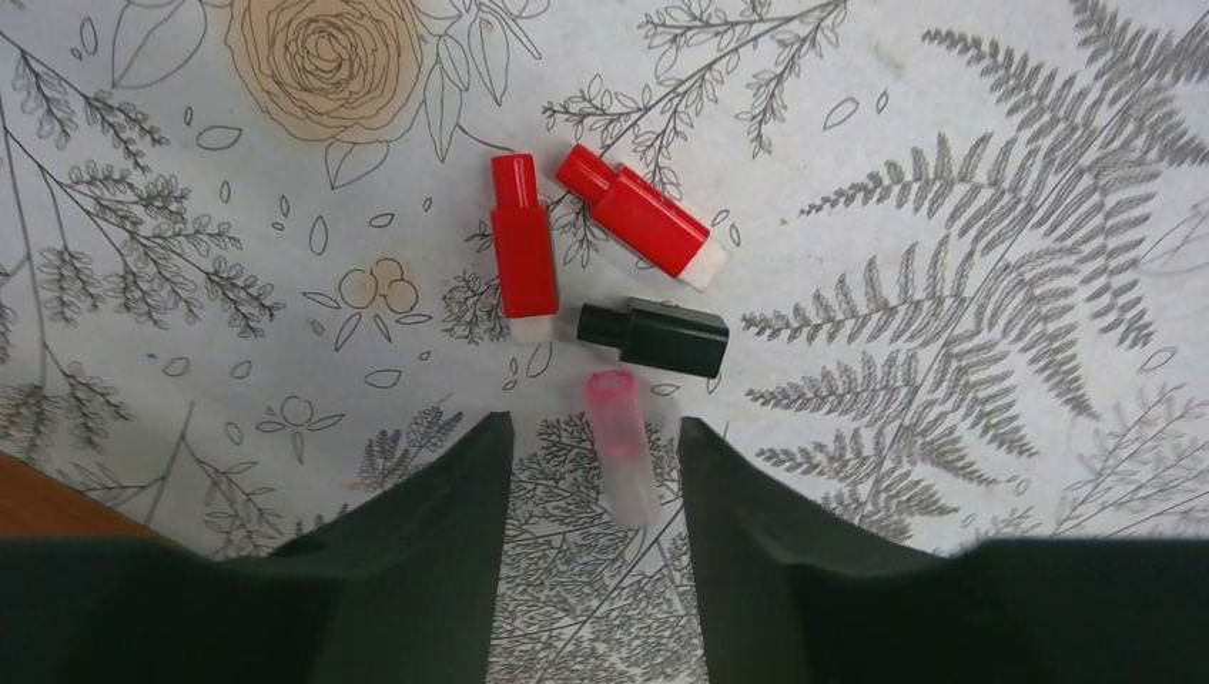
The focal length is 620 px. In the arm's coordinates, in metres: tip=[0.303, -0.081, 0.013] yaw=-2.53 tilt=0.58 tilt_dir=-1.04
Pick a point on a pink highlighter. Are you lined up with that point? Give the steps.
Pink highlighter: at (615, 409)
Spot straight below the gripper: (597, 419)
Error right in the picture ≈ 0.005 m
Error up in the picture ≈ 0.003 m
Picture right, in the arm's axes = (cos(yaw), sin(yaw)) = (cos(-2.53), sin(-2.53)) = (-0.819, -0.574)
Picture up, in the arm's axes = (-sin(yaw), cos(yaw)) = (0.574, -0.819)
Move = error right * picture right + error up * picture up = 0.005 * (-0.819, -0.574) + 0.003 * (0.574, -0.819) = (-0.002, -0.005) m
Goal = tip + move = (0.303, -0.081) + (-0.002, -0.005) = (0.301, -0.086) m
Distance to move = sqrt((-0.002)^2 + (-0.005)^2) = 0.005 m
Lined up (within 0.02 m)? 0.005 < 0.02, so yes
